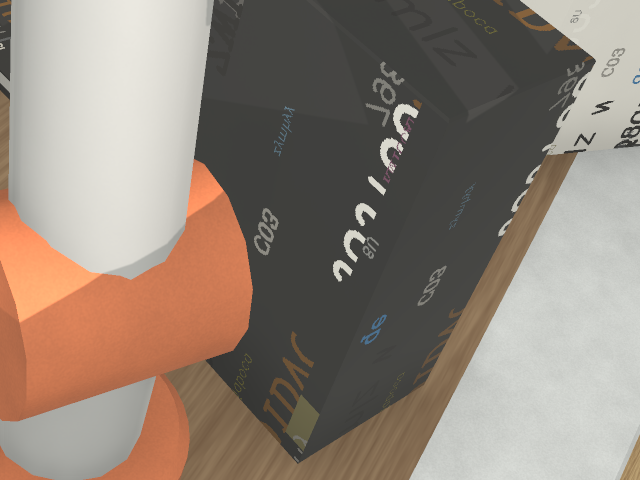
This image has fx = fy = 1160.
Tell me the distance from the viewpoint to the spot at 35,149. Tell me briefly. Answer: 26.5 centimetres or so.
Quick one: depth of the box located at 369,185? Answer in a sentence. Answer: The camera is 32.8 centimetres from the box located at 369,185.
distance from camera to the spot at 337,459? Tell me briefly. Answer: About 41.2 centimetres from the camera.
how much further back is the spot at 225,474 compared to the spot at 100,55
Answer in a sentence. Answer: The spot at 225,474 is farther by 15.0 centimetres.
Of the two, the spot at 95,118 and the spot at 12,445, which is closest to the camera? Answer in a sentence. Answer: That would be the spot at 95,118.
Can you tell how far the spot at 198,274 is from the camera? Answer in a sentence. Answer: The depth is 29.5 centimetres.
